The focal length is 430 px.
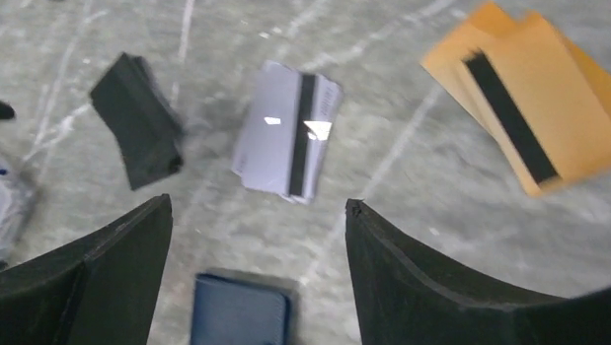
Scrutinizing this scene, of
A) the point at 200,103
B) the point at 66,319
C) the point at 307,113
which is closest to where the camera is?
the point at 66,319

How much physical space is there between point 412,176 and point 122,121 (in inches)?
9.29

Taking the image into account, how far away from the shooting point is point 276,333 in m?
0.299

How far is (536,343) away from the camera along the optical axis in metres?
0.049

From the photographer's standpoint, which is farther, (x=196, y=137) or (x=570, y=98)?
(x=196, y=137)

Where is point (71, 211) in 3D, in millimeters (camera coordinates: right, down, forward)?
(-214, 36, 376)

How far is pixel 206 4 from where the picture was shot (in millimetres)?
324

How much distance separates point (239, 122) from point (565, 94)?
20.8 cm

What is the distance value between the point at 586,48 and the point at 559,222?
0.100 meters

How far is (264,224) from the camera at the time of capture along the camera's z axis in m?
0.316

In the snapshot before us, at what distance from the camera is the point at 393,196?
286mm

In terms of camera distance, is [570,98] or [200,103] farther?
[200,103]

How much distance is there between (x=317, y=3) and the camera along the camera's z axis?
29.6cm

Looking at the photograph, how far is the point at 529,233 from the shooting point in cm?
26.3

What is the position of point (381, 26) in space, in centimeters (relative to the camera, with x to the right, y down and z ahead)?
(5.0, -9.7, 28.4)

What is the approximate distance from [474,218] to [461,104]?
0.070 metres

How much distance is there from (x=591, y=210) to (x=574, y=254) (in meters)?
0.027

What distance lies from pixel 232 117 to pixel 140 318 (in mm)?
221

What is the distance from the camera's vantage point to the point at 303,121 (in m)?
0.300

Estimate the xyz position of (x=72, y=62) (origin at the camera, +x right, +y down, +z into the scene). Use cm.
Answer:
(-21.2, -10.0, 36.9)

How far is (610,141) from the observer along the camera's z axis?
24.4cm

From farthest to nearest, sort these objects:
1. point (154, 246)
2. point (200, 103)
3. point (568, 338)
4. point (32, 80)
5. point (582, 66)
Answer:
point (32, 80) → point (200, 103) → point (582, 66) → point (154, 246) → point (568, 338)
